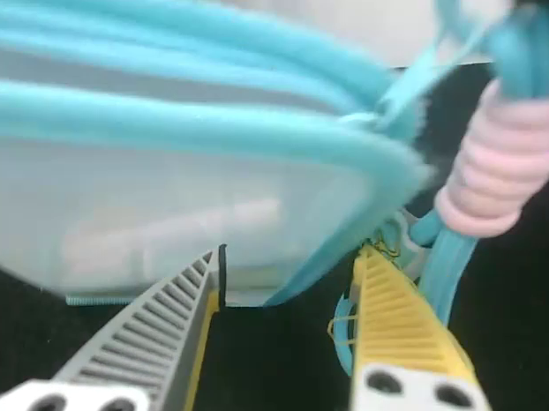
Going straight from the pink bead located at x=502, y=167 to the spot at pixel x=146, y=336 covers 8.5 centimeters.
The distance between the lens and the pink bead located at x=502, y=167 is 8.4 centimeters.
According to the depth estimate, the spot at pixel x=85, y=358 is 8.1 centimeters from the camera.
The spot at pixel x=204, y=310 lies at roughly 10.8 centimeters from the camera.
